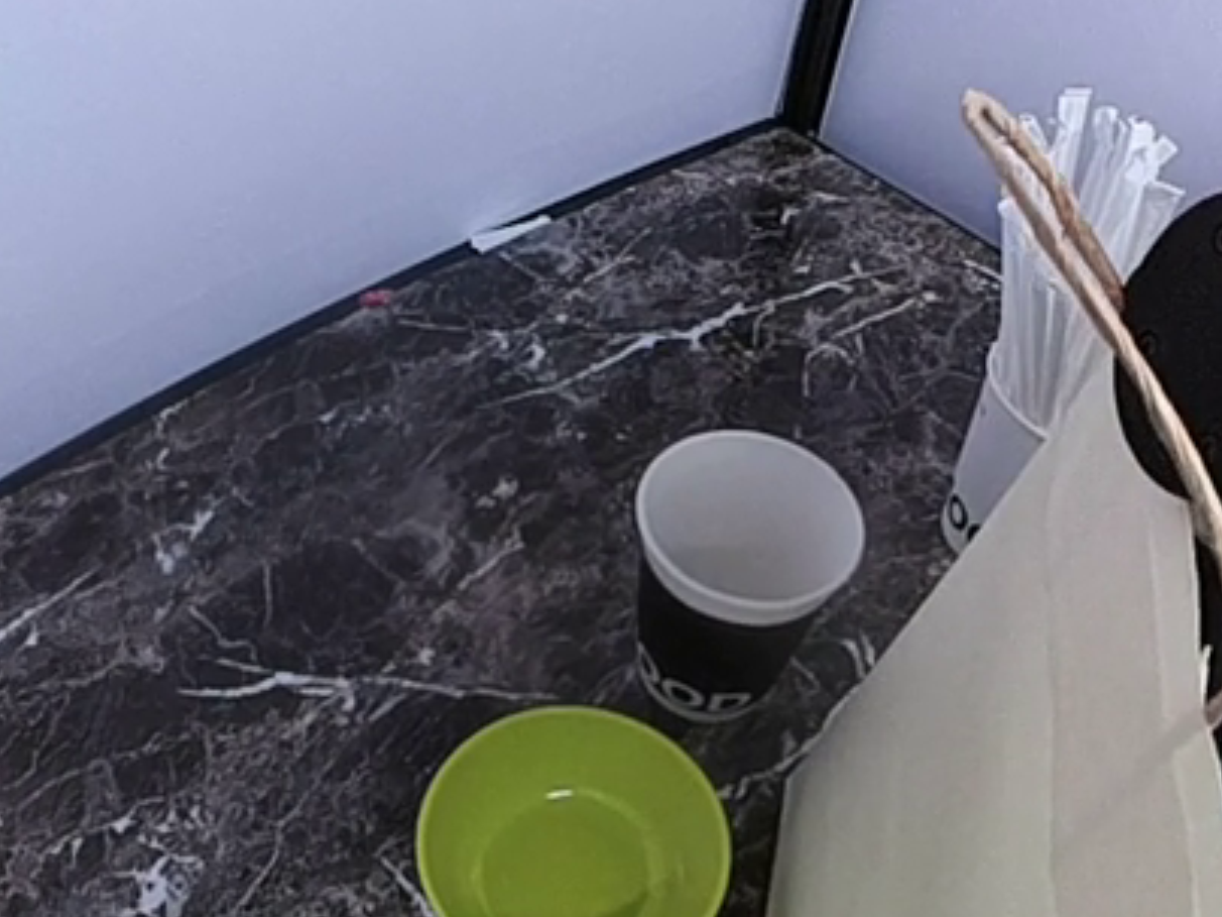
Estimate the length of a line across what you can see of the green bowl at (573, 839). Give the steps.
Actual size ≈ 11.3 cm
Edge pixels: (418, 851), (730, 851)
Size in pixels = 730 − 418 = 312 px
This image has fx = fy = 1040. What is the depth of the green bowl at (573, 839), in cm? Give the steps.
Depth = focal length × actual size / size in pixels = 1040 × 11.3 / 312 = 37.7 cm
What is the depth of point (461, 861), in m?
0.378
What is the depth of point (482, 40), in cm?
59.0
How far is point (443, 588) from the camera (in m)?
0.490
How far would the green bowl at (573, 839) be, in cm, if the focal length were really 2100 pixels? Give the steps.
Depth = focal length × actual size / size in pixels = 2100 × 11.3 / 312 = 76.1 cm
